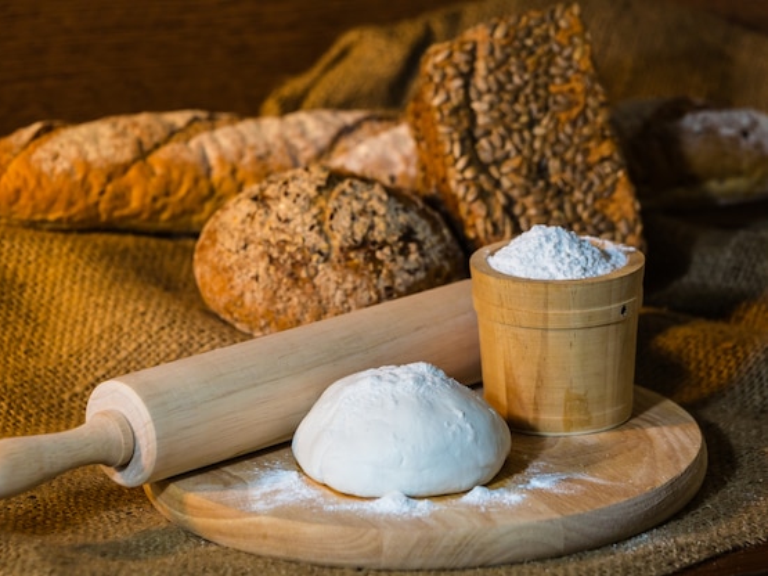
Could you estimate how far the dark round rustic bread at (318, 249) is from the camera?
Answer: about 110.1cm
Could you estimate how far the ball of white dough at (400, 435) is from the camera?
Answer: about 85.7cm
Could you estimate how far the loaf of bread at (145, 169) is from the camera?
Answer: about 124.7cm
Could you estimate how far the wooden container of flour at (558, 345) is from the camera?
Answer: about 92.6cm
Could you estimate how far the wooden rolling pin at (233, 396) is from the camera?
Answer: about 90.7cm
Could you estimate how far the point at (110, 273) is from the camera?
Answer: about 116.9cm
